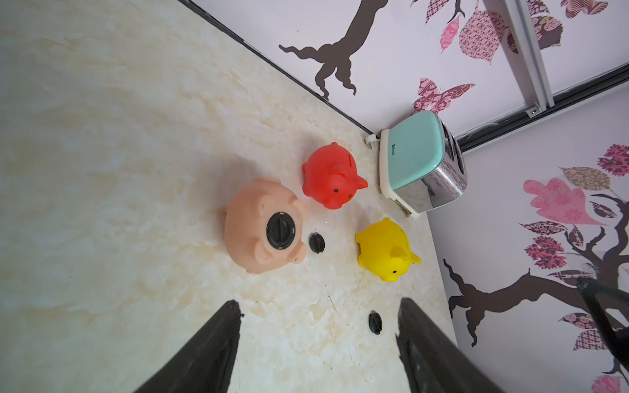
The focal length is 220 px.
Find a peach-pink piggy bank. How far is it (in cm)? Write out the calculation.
Pixel: (265, 218)
Edges: (225, 225), (302, 225)
Span in the image = 302 - 225 = 77 px
True span ≈ 9.6 cm
Distance from the camera = focal length * true span / span in the image = 220 * 9.6 / 77 = 27.4 cm
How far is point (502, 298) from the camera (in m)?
0.69
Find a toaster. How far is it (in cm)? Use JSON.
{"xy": [422, 165], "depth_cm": 57.2}
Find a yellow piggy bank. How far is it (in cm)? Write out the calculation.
Pixel: (385, 255)
Edges: (361, 266), (407, 238)
Span in the image = sqrt((407 - 361)^2 + (266 - 238)^2) = 54 px
True span ≈ 11.3 cm
Distance from the camera = focal length * true span / span in the image = 220 * 11.3 / 54 = 46.0 cm
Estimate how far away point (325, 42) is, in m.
0.53
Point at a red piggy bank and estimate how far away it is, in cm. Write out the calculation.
Pixel: (333, 183)
Edges: (312, 154), (348, 200)
Span in the image = sqrt((348 - 312)^2 + (200 - 154)^2) = 58 px
True span ≈ 11.0 cm
Distance from the camera = focal length * true span / span in the image = 220 * 11.0 / 58 = 41.7 cm
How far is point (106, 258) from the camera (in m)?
0.23
